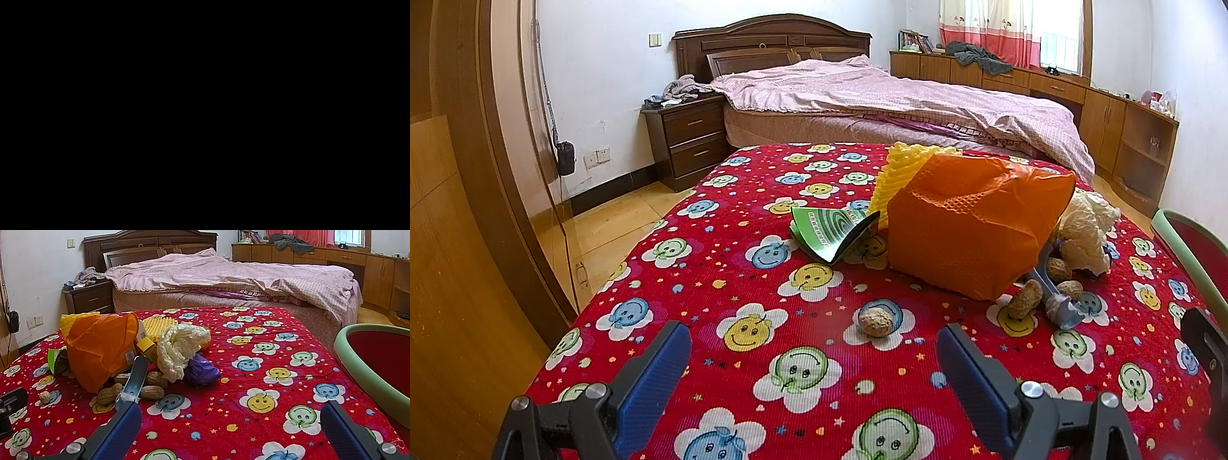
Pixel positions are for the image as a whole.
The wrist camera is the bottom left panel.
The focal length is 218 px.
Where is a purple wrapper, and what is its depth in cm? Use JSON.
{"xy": [203, 371], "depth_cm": 21.5}
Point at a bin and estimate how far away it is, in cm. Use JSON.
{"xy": [385, 395], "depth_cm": 17.3}
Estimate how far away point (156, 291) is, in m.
1.397
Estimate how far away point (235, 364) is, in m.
0.268
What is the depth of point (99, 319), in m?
0.199
